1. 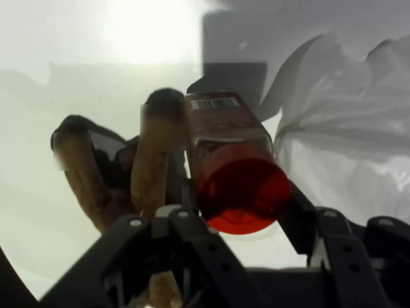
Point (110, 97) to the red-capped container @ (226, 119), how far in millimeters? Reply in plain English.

The red-capped container @ (226, 119) lies at a distance from point (110, 97) of about 113 mm.

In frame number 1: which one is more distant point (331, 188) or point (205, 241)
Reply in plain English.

Of point (331, 188) and point (205, 241), the one sitting further away is point (331, 188).

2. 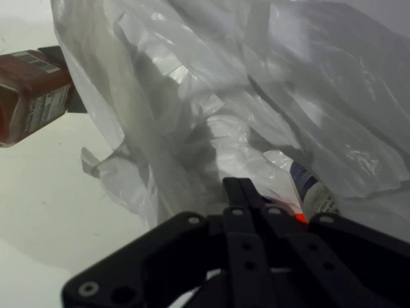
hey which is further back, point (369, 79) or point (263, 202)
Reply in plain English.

Of the two, point (369, 79) and point (263, 202), the farther is point (369, 79).

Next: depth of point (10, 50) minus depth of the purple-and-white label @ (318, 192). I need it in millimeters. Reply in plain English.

The camera's distance to point (10, 50) is greater than its distance to the purple-and-white label @ (318, 192) by 42 mm.

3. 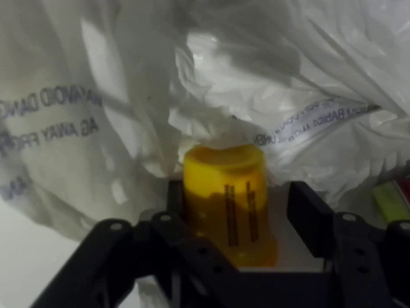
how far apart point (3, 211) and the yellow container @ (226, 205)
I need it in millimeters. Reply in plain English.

Going straight from point (3, 211) to the yellow container @ (226, 205) covers 154 mm.

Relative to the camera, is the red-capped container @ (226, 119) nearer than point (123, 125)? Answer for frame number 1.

Yes.

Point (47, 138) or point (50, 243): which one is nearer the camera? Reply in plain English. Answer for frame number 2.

Of point (47, 138) and point (50, 243), nearest the camera position is point (47, 138).

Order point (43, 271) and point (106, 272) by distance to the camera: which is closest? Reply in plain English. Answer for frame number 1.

Weighing point (43, 271) against point (106, 272) for camera distance, the nearer is point (106, 272).

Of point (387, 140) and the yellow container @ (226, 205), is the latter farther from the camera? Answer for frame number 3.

No.

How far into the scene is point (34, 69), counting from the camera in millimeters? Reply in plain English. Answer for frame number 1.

Measured from the camera, point (34, 69) is 232 mm away.

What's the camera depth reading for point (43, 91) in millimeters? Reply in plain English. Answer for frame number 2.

The picture puts point (43, 91) at a depth of 200 mm.

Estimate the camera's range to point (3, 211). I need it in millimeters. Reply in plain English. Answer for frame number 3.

The estimated depth of point (3, 211) from the camera is 195 mm.

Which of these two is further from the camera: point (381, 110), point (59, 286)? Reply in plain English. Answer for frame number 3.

Measured from the camera, the farther of point (381, 110) and point (59, 286) is point (381, 110).

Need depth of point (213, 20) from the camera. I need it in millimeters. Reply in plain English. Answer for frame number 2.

The camera sees point (213, 20) at a depth of 221 mm.

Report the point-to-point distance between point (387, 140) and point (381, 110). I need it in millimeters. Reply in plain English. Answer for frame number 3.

The distance from point (387, 140) to point (381, 110) is 15 mm.

